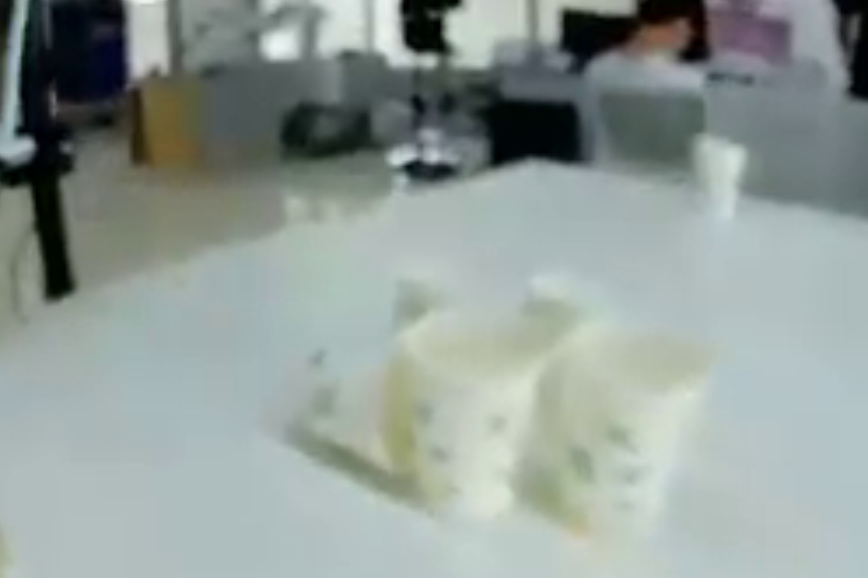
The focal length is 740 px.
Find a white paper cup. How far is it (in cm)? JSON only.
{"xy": [463, 369], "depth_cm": 32.1}
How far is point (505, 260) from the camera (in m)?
0.725
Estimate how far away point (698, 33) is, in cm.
202.6
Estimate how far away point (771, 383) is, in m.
0.451
